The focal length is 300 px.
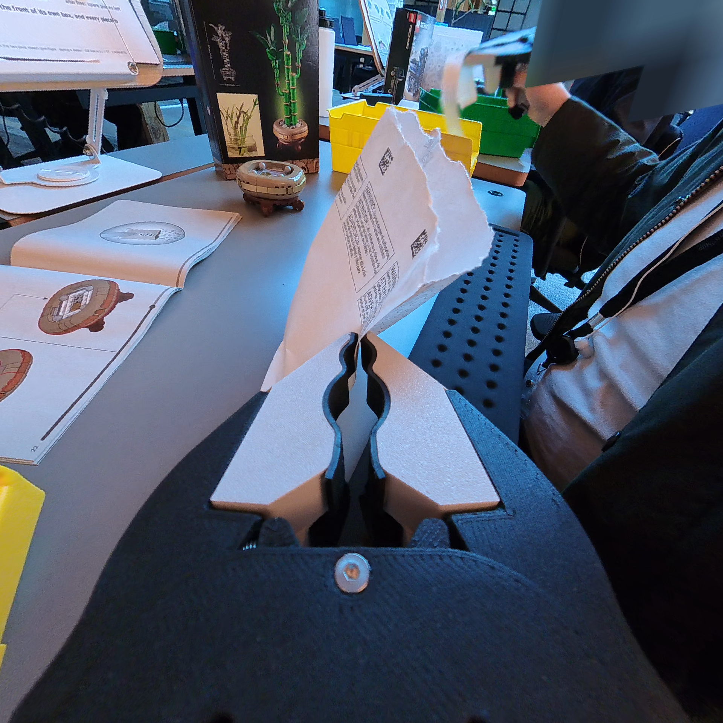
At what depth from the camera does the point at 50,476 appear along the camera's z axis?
18.4cm

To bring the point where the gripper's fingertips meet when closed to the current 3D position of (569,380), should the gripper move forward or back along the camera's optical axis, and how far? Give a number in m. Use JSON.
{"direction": "forward", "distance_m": 0.154}

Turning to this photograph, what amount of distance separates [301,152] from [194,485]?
2.220 feet

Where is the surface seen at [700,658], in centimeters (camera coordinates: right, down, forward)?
(17.0, 14.9, 15.2)

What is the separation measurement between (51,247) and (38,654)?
36.3 cm

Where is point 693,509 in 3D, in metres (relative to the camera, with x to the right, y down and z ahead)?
(0.178, 0.079, 0.163)

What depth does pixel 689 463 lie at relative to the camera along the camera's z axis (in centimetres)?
16.9

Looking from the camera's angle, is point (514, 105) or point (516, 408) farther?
point (514, 105)

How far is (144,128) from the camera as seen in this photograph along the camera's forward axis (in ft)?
6.575

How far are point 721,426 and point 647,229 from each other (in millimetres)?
231

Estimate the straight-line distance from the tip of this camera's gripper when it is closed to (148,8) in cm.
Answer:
351.2

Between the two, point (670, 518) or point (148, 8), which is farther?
point (148, 8)

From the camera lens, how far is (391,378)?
3.98 inches

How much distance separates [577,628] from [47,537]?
0.240 metres

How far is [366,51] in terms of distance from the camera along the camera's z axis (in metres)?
3.529

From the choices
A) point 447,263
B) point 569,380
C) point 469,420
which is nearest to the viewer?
point 469,420

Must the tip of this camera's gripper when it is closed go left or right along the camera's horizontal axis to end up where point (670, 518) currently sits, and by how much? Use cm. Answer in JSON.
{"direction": "right", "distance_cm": 17.4}

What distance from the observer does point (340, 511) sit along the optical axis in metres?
0.180

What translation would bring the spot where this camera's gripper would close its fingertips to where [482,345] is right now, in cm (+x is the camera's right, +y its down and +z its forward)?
(11.3, -0.1, 13.0)

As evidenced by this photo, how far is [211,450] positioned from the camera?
0.077 meters

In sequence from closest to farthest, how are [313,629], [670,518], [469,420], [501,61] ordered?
1. [313,629]
2. [469,420]
3. [670,518]
4. [501,61]

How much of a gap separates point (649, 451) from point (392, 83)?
57.50 inches

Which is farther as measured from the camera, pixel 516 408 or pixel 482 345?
pixel 482 345

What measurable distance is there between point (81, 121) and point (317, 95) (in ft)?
6.050

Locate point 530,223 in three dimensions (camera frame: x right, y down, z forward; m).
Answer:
(0.600, -0.491, 1.080)

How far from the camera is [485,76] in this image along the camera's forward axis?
53.7 cm

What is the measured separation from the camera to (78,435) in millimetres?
203
